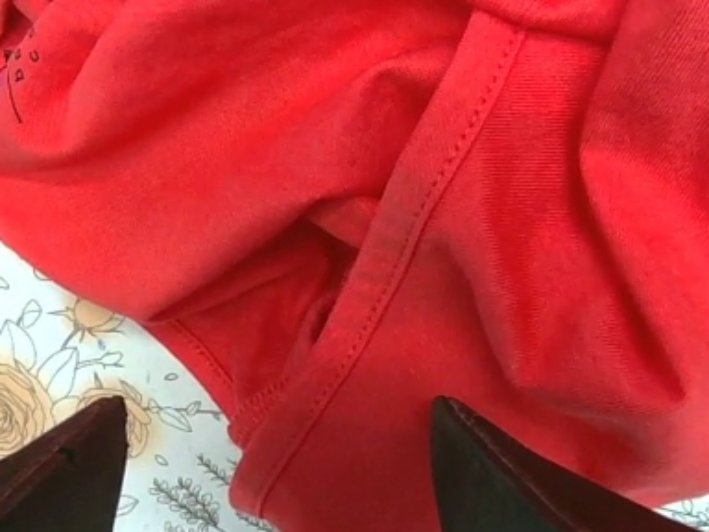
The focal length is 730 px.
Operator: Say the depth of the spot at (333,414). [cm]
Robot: 16 cm, roughly.
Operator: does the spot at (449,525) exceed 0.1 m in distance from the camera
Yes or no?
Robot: Yes
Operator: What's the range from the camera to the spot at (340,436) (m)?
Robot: About 0.16 m.
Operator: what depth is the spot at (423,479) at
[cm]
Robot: Looks like 16 cm.
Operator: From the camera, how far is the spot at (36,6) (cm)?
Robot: It's roughly 19 cm from the lens.
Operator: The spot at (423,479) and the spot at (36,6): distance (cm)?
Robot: Around 15 cm, point to point.
